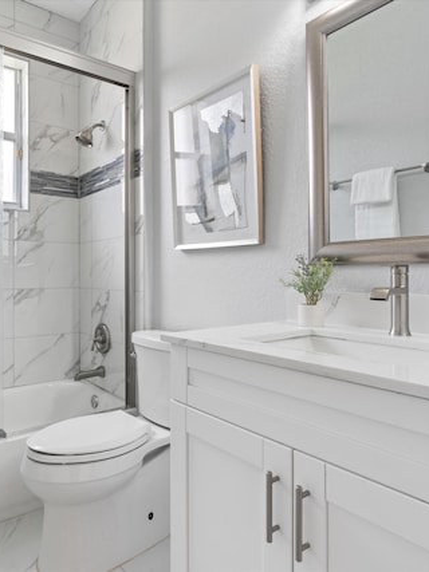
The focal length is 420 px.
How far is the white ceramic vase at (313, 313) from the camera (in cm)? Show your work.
Opposite edges: (297, 315), (325, 315)
Physical size ≈ 8.1 cm
Apparent size = 325 - 297 = 28 px
Distance = focal length · physical size / apparent size = 420 · 8.1 / 28 = 121.5 cm
